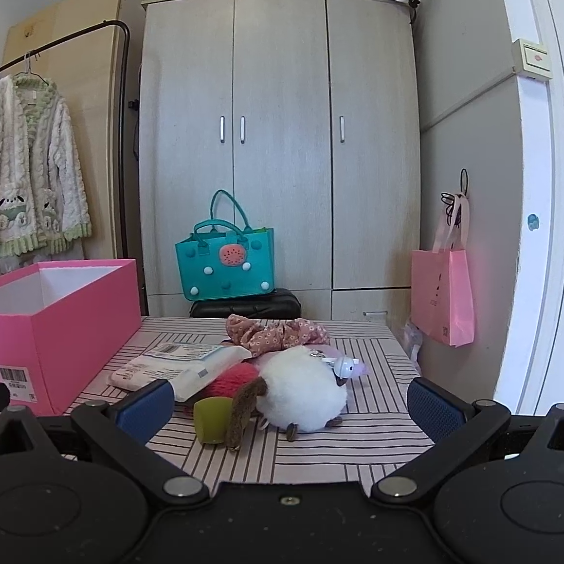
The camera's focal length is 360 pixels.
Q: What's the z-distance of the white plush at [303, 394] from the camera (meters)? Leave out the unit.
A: 0.288
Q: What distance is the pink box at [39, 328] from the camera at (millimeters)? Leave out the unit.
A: 278
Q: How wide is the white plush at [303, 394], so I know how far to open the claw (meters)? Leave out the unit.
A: 0.070
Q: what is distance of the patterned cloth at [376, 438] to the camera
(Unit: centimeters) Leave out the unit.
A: 29.6
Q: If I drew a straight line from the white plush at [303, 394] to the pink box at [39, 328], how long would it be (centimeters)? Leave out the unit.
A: 24.9
